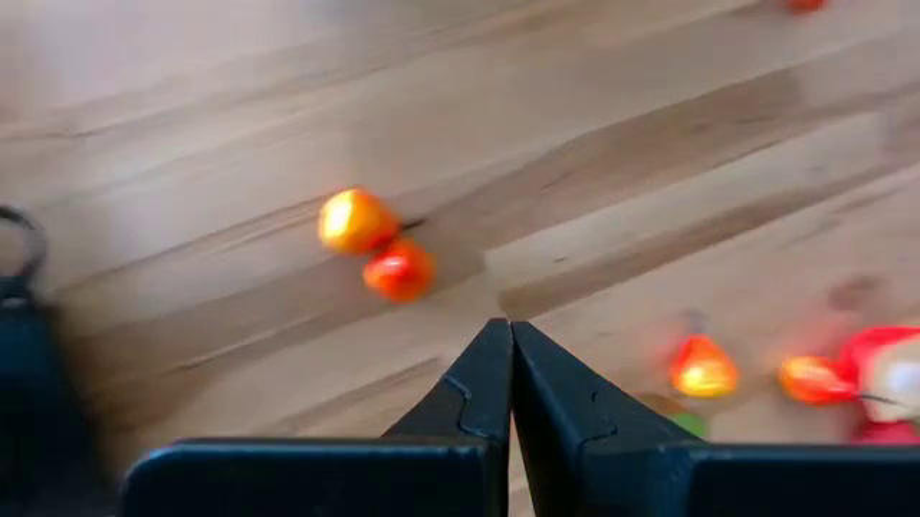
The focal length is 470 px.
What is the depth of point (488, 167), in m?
0.251
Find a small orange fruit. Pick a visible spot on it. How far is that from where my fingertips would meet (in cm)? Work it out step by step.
Where the fingertips would meet: pixel (506, 343), depth ~ 11.0 cm
Small orange fruit: pixel (360, 224), depth ~ 21.0 cm
Ahead = object depth - fingertip depth = 21.0 - 11.0 = 10.0 cm
Right of the fingertips ~ -5.6 cm
Down from the fingertips ~ -3.6 cm
Total distance = sqrt(ahead**2 + right**2 + down**2) = sqrt(10.0**2 + (-5.6)**2 + (-3.6)**2) = 12.0 cm
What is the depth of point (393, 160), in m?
0.240
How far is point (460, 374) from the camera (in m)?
0.075
